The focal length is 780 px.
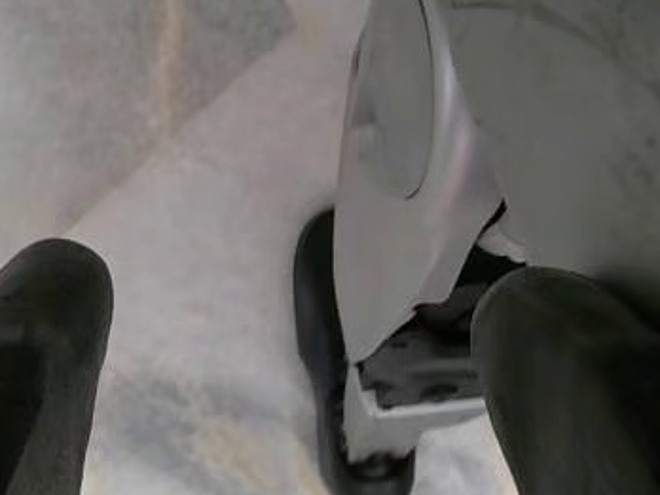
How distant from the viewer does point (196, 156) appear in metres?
0.512

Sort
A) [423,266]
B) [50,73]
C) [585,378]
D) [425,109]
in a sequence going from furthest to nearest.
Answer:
1. [50,73]
2. [423,266]
3. [425,109]
4. [585,378]

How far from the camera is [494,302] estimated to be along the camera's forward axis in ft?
0.321

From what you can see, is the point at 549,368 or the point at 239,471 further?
the point at 239,471

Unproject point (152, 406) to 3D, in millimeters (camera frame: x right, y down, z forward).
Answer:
(-123, 111, 524)

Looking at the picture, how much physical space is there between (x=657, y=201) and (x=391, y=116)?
0.411ft

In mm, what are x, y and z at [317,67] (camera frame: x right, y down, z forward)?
(-9, -119, 516)

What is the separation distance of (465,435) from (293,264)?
0.560ft

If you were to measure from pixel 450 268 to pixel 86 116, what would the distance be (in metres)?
0.367

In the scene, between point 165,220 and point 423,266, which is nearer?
point 423,266

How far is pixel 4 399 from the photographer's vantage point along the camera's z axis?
0.202 feet

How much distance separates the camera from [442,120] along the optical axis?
177 millimetres

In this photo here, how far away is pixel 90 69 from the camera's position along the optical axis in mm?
499

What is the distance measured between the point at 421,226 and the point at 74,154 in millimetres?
363

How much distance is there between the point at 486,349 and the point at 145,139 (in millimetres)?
441

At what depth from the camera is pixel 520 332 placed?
8.8cm

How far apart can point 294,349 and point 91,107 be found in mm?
214

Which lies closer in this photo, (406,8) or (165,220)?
(406,8)

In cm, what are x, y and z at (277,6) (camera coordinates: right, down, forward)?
(-3.5, -15.8, 51.0)

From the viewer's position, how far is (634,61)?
89mm

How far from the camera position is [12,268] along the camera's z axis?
91 mm

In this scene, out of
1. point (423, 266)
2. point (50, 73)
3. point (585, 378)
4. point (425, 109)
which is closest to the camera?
point (585, 378)

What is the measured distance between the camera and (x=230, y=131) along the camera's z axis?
0.513m
